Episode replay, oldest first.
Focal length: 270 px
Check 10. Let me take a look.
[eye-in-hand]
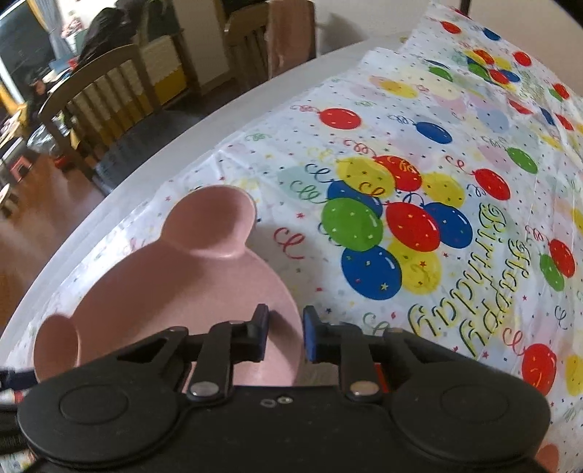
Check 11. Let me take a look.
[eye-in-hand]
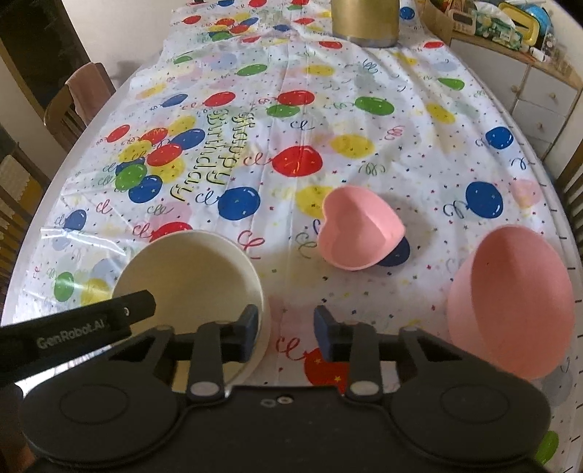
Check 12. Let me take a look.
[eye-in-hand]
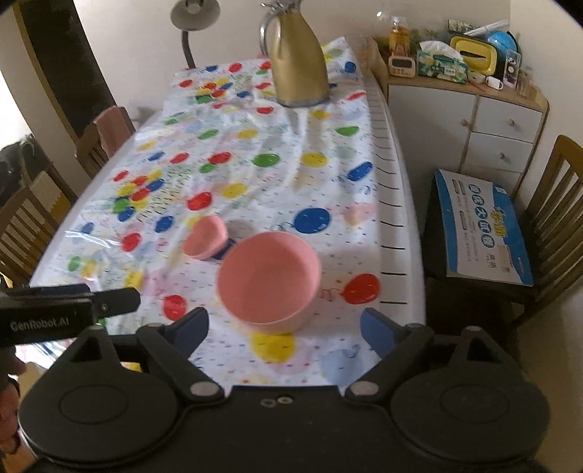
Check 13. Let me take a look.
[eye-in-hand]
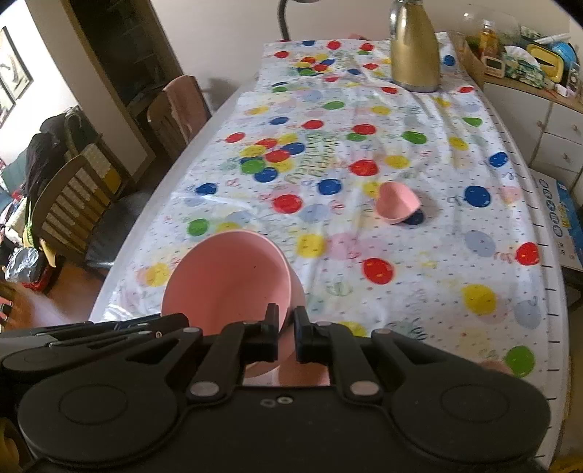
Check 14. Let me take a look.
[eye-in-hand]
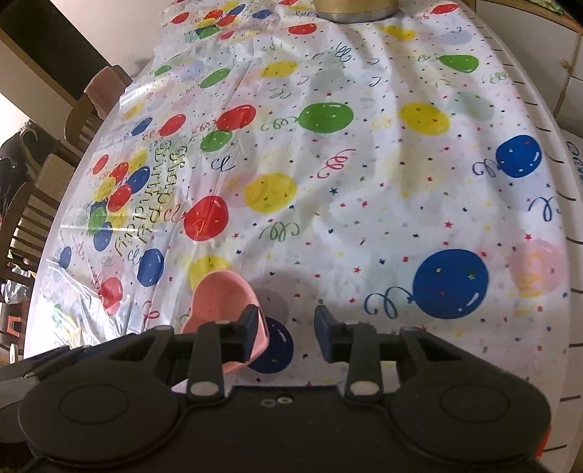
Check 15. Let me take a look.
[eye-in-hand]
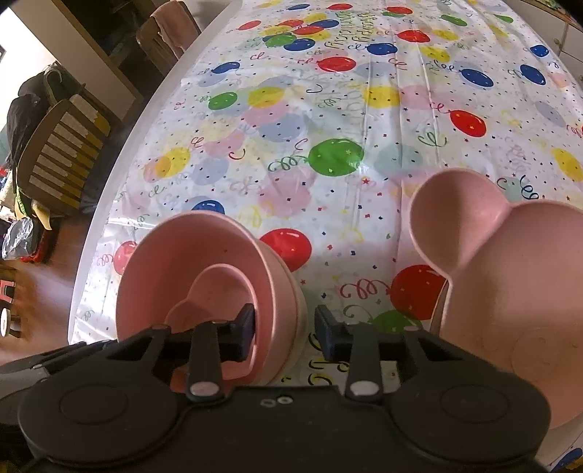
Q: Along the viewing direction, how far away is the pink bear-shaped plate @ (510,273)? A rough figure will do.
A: 139 mm
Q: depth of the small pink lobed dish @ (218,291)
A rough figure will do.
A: 162 mm
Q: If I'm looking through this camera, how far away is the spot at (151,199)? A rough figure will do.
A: 291 mm
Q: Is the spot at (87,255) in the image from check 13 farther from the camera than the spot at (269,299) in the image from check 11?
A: Yep
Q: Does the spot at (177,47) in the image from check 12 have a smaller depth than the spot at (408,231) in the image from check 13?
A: Nope
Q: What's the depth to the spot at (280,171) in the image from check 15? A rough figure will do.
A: 252 mm
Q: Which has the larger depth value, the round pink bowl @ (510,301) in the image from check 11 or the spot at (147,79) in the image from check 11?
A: The spot at (147,79) in the image from check 11
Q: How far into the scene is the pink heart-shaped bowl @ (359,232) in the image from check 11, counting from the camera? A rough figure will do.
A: 221 mm
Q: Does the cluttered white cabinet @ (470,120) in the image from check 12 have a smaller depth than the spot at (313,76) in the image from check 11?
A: Nope
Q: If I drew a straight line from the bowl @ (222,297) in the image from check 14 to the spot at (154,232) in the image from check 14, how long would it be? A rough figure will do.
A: 135 mm
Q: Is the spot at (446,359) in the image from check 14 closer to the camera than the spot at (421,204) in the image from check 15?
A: Yep
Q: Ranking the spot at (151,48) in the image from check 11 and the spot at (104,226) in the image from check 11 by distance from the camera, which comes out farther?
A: The spot at (151,48) in the image from check 11
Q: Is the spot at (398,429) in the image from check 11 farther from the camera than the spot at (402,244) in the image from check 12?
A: Nope
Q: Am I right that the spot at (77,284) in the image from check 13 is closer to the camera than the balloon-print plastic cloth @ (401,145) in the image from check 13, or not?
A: Nope
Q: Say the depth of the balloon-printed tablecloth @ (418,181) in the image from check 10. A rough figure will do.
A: 227 mm
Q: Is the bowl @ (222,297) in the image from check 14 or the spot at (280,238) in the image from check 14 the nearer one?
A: The bowl @ (222,297) in the image from check 14
